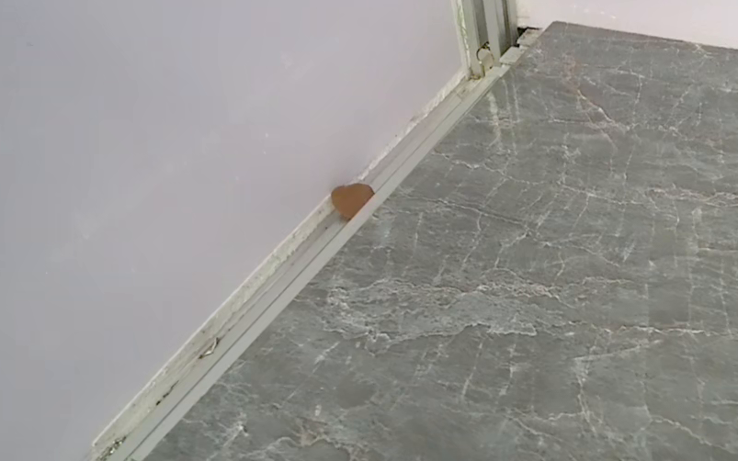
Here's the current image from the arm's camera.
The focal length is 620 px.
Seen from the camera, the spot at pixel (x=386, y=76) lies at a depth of 429 mm.
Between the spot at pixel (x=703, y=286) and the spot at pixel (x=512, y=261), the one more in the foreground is the spot at pixel (x=703, y=286).
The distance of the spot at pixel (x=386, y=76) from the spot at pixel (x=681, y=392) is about 285 mm.
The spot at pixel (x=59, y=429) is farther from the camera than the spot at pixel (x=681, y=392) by 102 mm.
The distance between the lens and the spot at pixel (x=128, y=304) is 326 mm.
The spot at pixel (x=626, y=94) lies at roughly 360 mm from the camera.
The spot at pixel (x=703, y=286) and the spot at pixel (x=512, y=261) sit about 88 mm from each other.
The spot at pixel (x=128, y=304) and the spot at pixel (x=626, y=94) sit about 280 mm from each other.
